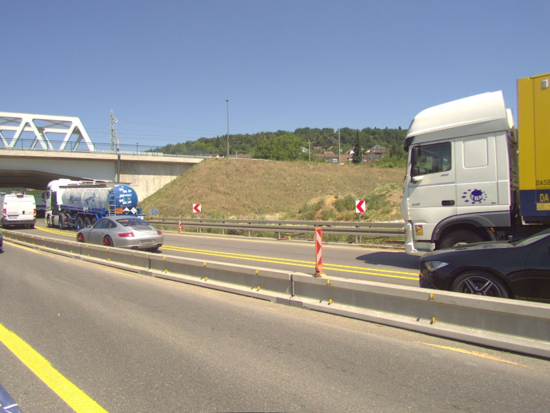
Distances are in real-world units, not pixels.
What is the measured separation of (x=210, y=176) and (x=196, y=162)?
21.9ft

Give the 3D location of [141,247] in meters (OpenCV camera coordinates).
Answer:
(-4.14, 1.22, 10.36)

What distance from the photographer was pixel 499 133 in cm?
746

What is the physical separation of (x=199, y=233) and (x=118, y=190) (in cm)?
525

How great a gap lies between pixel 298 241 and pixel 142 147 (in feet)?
110

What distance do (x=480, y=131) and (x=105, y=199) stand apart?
18.7 m

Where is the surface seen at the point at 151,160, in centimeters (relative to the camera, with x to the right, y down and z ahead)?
(-1582, -573, 4306)

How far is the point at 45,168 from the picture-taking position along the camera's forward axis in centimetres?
3937

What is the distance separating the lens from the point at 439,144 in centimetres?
811

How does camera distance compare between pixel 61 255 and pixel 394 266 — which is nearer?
pixel 394 266

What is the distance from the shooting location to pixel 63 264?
9.50 meters

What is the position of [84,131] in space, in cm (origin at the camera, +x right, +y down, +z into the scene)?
(-3182, -1212, 5553)

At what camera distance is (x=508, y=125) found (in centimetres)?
734

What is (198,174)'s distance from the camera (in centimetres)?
4045

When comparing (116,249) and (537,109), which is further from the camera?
(116,249)

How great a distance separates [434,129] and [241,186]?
31.9m

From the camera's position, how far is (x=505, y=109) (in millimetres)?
7343

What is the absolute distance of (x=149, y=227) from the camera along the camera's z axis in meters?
11.0

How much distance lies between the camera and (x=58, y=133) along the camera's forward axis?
62.3 m

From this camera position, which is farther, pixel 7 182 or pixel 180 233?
pixel 7 182

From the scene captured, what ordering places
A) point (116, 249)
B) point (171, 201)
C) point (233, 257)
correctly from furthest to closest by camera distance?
point (171, 201)
point (233, 257)
point (116, 249)

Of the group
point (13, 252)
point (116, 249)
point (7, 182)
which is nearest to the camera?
point (116, 249)

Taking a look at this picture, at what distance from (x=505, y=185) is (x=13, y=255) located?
14.6m
